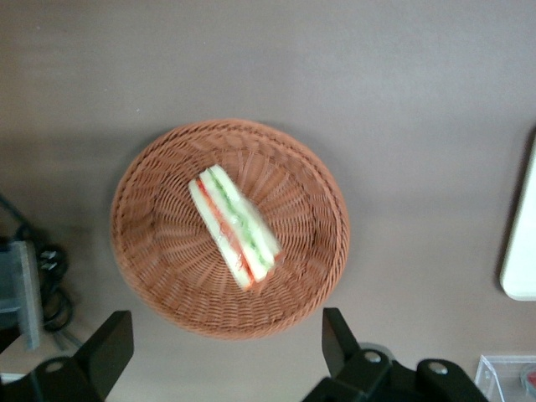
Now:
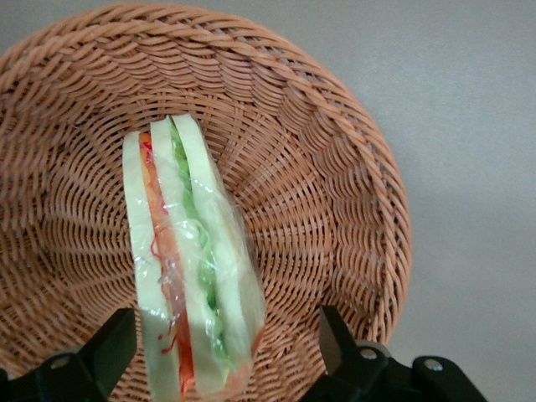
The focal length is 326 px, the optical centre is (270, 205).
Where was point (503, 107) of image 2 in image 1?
[380, 108]
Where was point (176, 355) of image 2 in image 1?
[244, 270]
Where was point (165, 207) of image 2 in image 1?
[220, 213]
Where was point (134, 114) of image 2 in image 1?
[188, 170]
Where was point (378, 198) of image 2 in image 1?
[317, 180]
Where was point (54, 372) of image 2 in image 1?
on the gripper
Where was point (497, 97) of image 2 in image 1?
[375, 104]
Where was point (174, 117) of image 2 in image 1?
[210, 168]
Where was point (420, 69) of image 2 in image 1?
[328, 102]
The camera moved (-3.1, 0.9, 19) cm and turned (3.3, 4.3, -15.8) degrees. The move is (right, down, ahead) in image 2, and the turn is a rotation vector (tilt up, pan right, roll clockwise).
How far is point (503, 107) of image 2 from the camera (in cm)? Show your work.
Same point in image 1: (380, 108)
Lens distortion: small
Corrected for the turn = (380, 108) rotated by (-3.3, -4.3, 15.8) degrees = (371, 159)
Parallax in x = 371 - 503 = -132 px
Pixels from centre = 371 - 270 = 101 px
Depth = (focal length * move right - pixels from centre * move ahead) / parallax = (326 * (-3.1) - 101 * 19) / (-132) = (-1010.6 - 1919) / (-132) = -2929.6 / (-132) = 22.2 cm
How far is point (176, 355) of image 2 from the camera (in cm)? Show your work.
Same point in image 1: (244, 270)
Lens distortion: small
Corrected for the turn = (244, 270) rotated by (-3.3, -4.3, 15.8) degrees = (199, 277)
Parallax in y = 277 - 355 = -78 px
Pixels from centre = 277 - 205 = 72 px
Depth = (focal length * move down - pixels from centre * move ahead) / parallax = (326 * 0.9 - 72 * 19) / (-78) = (293.4 - 1368) / (-78) = -1074.6 / (-78) = 13.8 cm
